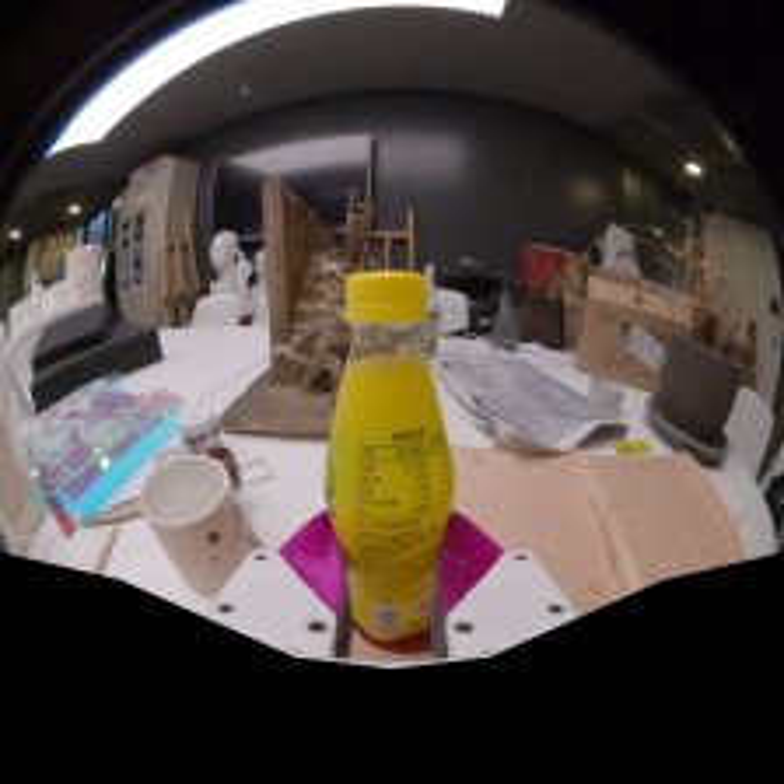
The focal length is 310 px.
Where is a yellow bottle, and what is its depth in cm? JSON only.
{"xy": [390, 470], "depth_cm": 10.1}
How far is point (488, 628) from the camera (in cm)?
6.0
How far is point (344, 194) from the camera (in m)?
1.995
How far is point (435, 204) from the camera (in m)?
2.050
